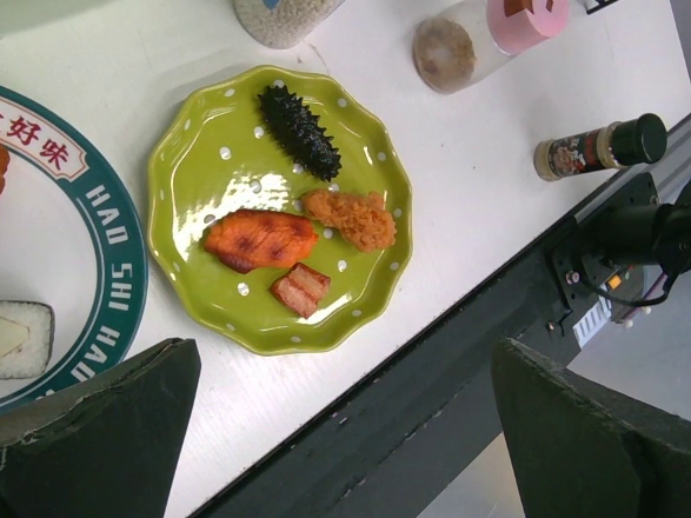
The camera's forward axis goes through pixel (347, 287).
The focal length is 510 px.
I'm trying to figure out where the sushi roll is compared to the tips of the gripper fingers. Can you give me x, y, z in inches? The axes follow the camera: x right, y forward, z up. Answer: (-6.9, 4.5, -0.1)
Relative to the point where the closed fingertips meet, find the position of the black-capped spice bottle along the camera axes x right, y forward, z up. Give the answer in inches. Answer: (9.1, 10.6, 5.4)
